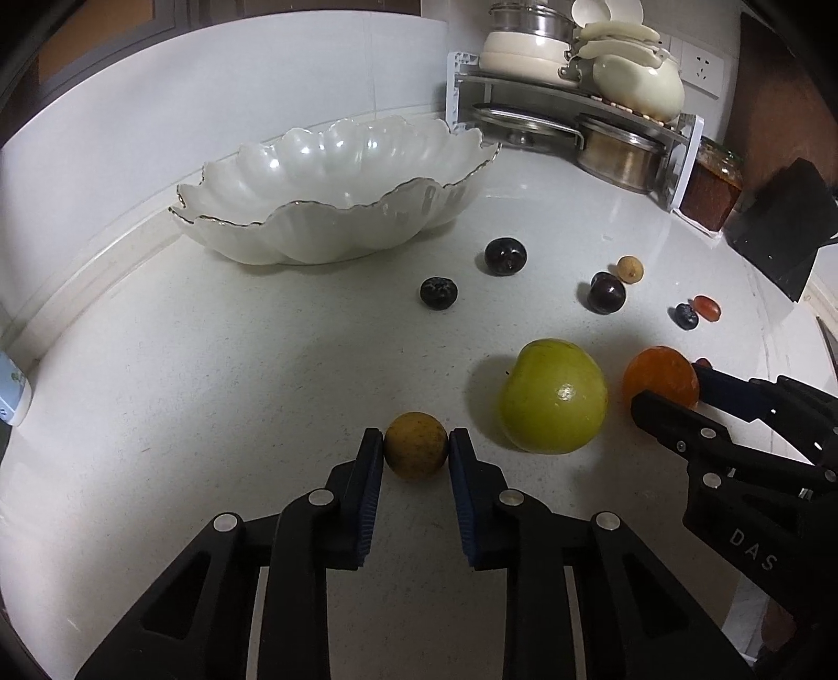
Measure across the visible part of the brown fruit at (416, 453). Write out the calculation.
Real span ~ 2.6 cm
Edges: (416, 412), (416, 479)
Apparent span = 479 - 412 = 67 px
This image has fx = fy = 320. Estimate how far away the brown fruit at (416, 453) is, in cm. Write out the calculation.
Distance = focal length * real span / apparent span = 320 * 2.6 / 67 = 12.4 cm
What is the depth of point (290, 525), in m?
0.063
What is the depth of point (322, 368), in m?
0.165
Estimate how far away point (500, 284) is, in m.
0.207
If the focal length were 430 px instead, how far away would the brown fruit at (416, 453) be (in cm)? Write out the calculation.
Distance = focal length * real span / apparent span = 430 * 2.6 / 67 = 16.7 cm
